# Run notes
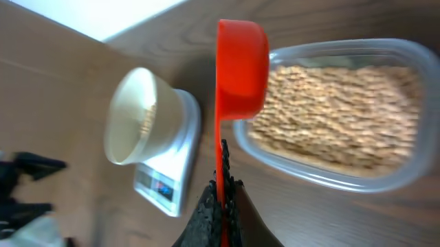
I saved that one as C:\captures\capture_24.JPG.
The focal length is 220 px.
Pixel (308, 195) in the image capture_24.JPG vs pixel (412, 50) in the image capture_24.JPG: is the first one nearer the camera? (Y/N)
N
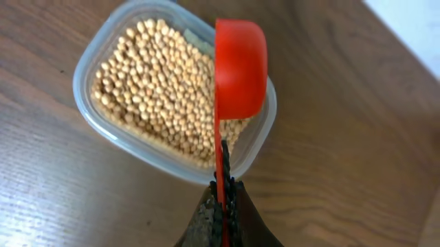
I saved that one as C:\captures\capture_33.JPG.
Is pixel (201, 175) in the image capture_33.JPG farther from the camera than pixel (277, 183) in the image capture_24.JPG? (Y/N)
N
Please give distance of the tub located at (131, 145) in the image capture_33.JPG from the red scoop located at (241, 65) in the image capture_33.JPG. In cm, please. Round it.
11
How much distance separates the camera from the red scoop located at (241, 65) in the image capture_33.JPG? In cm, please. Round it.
11
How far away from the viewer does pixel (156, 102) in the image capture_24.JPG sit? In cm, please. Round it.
33
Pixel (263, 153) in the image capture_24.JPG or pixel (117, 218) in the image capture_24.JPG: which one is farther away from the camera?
pixel (117, 218) in the image capture_24.JPG
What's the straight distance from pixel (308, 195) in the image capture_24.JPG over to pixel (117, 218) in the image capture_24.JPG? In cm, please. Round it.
47
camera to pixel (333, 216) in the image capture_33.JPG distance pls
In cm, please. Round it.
35
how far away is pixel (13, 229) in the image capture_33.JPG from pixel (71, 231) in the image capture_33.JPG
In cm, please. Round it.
5
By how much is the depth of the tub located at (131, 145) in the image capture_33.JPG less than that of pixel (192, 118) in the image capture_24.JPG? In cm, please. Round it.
21
